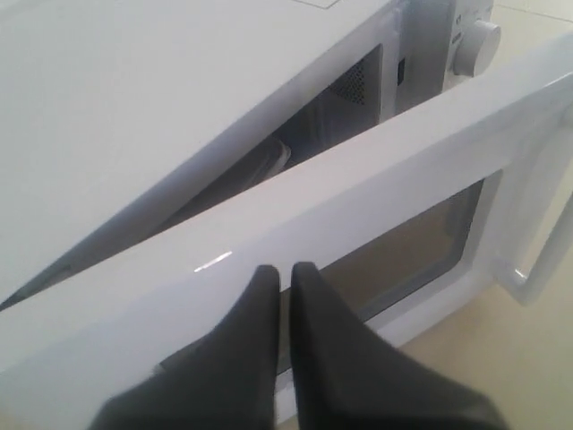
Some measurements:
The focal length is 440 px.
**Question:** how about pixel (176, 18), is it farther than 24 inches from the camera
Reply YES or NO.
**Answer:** NO.

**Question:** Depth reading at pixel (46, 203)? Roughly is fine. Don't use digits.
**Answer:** Nine inches.

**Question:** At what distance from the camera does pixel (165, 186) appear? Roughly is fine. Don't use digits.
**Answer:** Nine inches.

